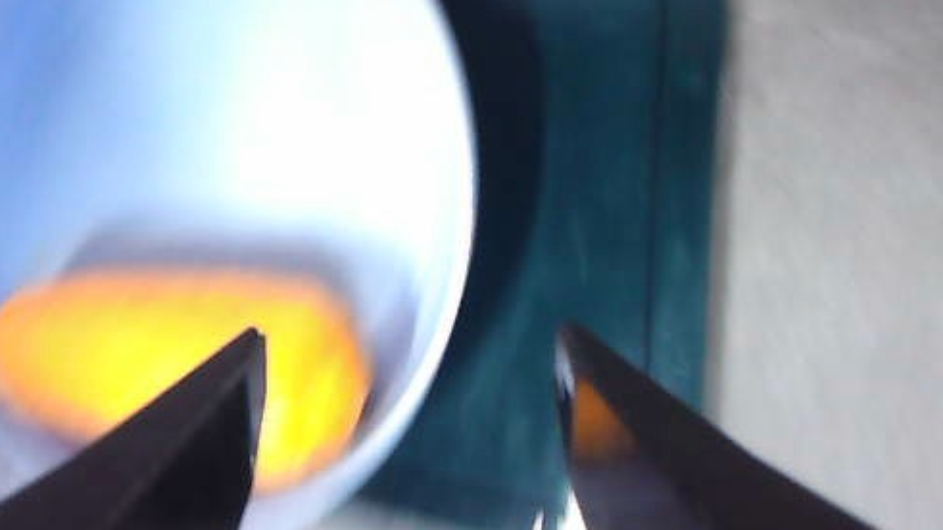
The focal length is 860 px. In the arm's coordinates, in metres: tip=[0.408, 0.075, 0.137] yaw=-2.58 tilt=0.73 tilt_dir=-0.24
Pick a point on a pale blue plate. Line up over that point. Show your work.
Pale blue plate: at (185, 14)
Where the gripper would land: (632, 314)
Gap right in the picture ≈ -0.135 m
Gap up in the picture ≈ 0.088 m
Picture right, in the arm's axes = (cos(yaw), sin(yaw)) = (cos(-2.58), sin(-2.58)) = (-0.846, -0.533)
Picture up, in the arm's axes = (-sin(yaw), cos(yaw)) = (0.533, -0.846)
Move = gap right · picture right + gap up · picture up = -0.135 · (-0.846, -0.533) + 0.088 · (0.533, -0.846) = (0.161, -0.002) m
New position = tip + move = (0.408, 0.075) + (0.161, -0.002) = (0.569, 0.073) m
Distance to move = √(0.161² + (-0.002)²) = 0.161 m
Lined up before moving (within 0.02 m)? 0.161 ≥ 0.02, so no
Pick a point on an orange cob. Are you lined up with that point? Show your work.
Orange cob: at (146, 360)
Where the gripper would land: (632, 314)
Gap right in the picture ≈ -0.113 m
Gap up in the picture ≈ -0.014 m
Picture right, in the arm's axes = (cos(yaw), sin(yaw)) = (cos(-2.58), sin(-2.58)) = (-0.846, -0.533)
Picture up, in the arm's axes = (-sin(yaw), cos(yaw)) = (0.533, -0.846)
Move = gap right · picture right + gap up · picture up = -0.113 · (-0.846, -0.533) + (-0.014) · (0.533, -0.846) = (0.088, 0.072) m
New position = tip + move = (0.408, 0.075) + (0.088, 0.072) = (0.496, 0.147) m
Distance to move = √(0.088² + 0.072²) = 0.114 m
Lined up (within 0.02 m)? 0.114 ≥ 0.02, so no
